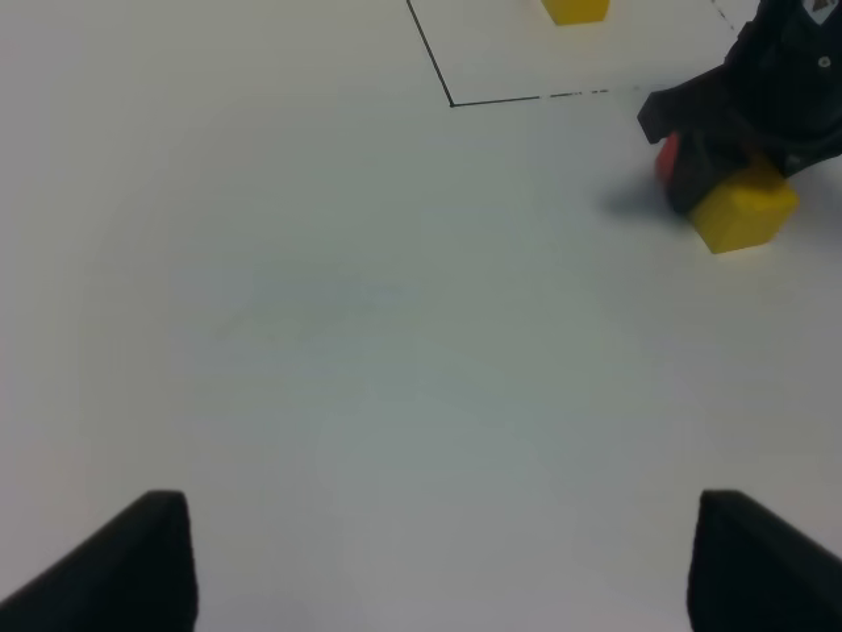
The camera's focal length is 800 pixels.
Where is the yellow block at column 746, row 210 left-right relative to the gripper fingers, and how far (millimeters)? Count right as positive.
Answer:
+171
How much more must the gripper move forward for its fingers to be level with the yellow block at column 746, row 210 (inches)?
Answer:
12.6
